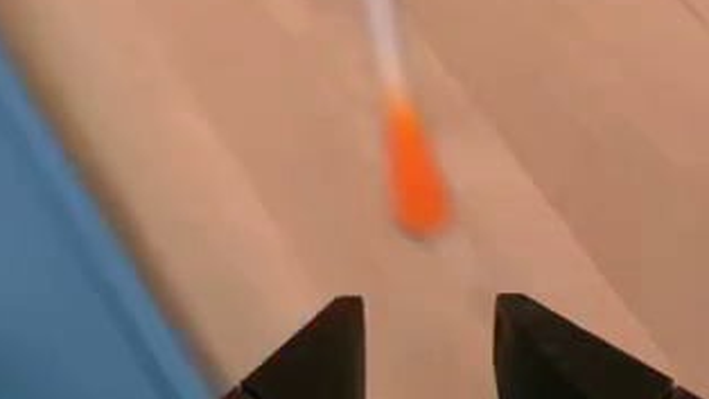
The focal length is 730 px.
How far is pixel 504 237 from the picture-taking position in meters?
0.279

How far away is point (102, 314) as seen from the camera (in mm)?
289

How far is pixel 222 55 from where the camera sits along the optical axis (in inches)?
12.51

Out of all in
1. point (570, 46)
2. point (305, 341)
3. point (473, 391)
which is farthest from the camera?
point (570, 46)

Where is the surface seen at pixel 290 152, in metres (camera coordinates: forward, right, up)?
(0.301, -0.027, 0.019)

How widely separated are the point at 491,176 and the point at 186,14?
6.07 inches

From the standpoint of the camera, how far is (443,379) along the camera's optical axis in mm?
267

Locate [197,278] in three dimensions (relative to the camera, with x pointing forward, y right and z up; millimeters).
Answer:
(291, -63, -32)

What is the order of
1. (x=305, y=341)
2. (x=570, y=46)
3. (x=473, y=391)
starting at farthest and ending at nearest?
(x=570, y=46), (x=473, y=391), (x=305, y=341)

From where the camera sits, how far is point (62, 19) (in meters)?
0.334

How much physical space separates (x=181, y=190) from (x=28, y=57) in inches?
4.03

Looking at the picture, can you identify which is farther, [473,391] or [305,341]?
[473,391]

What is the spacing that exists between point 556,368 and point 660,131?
0.230 metres

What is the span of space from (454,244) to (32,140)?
0.173 m

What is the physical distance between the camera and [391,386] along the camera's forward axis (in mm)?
269

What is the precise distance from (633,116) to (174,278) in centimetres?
19.3

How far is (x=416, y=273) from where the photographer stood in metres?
0.280

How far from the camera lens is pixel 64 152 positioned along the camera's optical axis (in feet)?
1.035

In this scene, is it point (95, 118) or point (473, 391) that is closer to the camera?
point (473, 391)

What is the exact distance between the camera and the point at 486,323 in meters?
0.271

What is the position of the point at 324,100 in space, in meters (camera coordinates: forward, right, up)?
(0.305, -0.013, 0.042)

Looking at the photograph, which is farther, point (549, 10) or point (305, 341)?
point (549, 10)

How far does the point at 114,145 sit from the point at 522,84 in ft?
0.571
